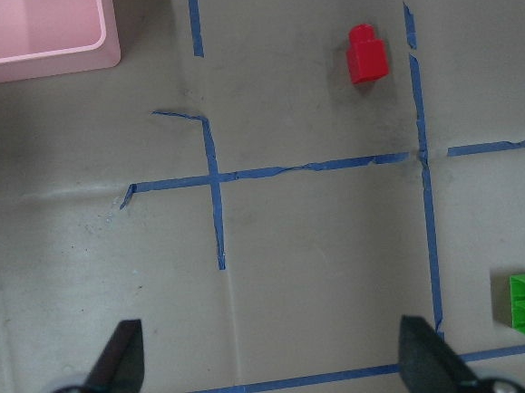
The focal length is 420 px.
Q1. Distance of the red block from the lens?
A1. Its depth is about 43.8 cm.

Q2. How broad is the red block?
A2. Probably around 3.9 cm.

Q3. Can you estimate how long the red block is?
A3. That's around 6.1 cm.

